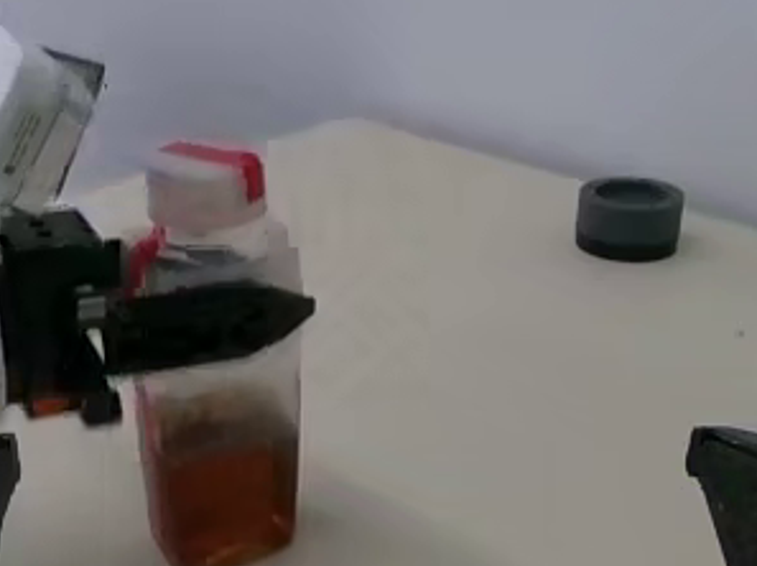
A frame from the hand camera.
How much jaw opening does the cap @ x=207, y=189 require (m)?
~0.036 m
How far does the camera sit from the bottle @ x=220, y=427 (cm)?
~34.6 cm
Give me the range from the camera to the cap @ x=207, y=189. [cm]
~30.7 cm
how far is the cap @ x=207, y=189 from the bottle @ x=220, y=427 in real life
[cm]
~8.4 cm
